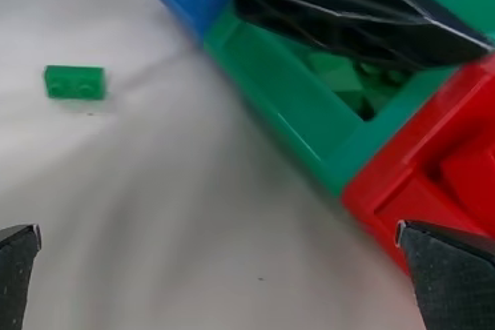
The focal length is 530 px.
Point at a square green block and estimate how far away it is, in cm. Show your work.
Position in the image: (75, 84)
Opposite edges: (45, 81), (103, 84)
Size in the image = sqrt((103 - 45)^2 + (84 - 81)^2) = 58 px
Actual size ≈ 3.2 cm
Depth = focal length * actual size / size in the image = 530 * 3.2 / 58 = 29.2 cm
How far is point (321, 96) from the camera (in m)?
0.228
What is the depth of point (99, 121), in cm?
28.8
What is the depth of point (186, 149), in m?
0.276
